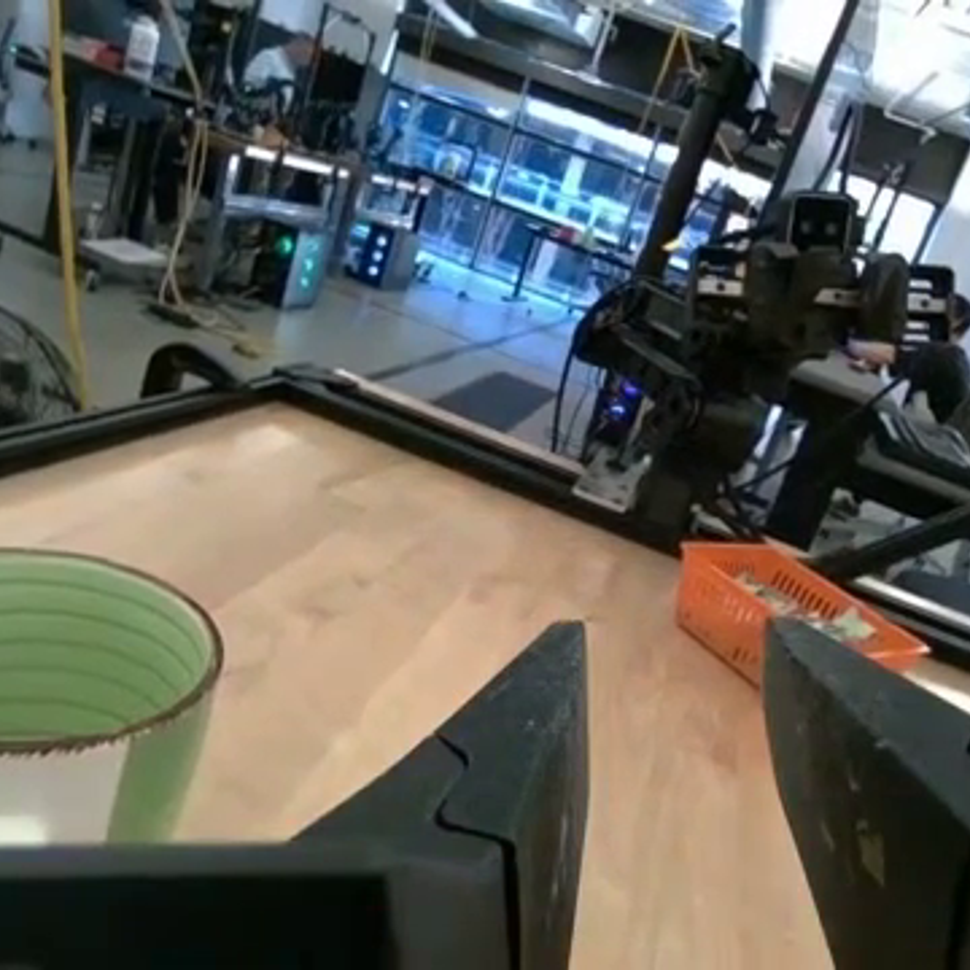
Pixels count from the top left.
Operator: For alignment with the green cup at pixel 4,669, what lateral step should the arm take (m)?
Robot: left: 0.173
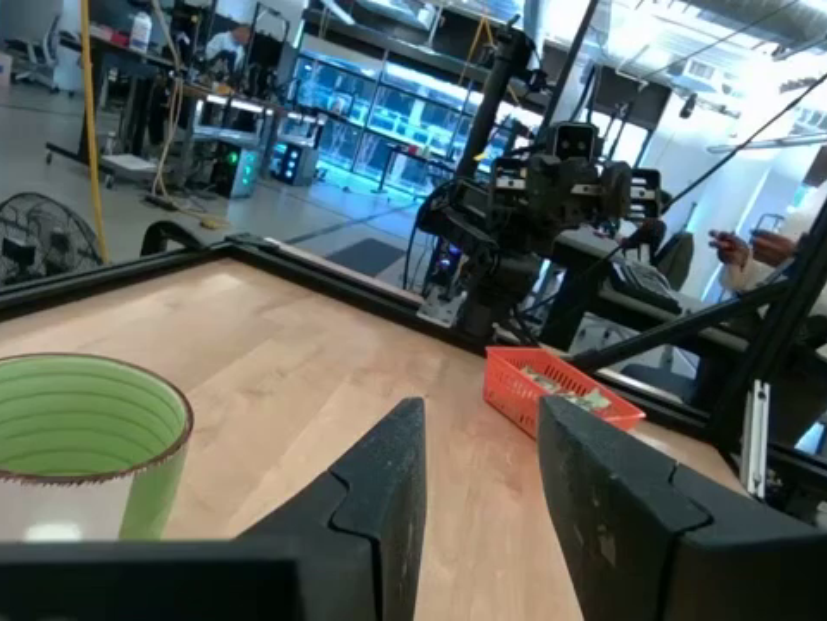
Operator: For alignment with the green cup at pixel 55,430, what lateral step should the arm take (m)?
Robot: left: 0.172
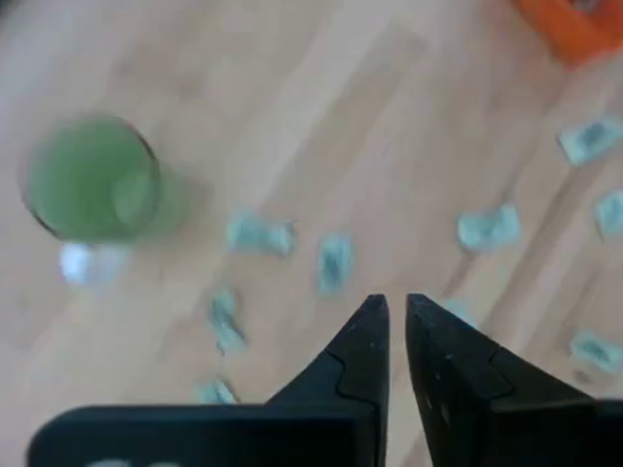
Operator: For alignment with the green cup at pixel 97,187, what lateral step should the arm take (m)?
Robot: left: 0.193
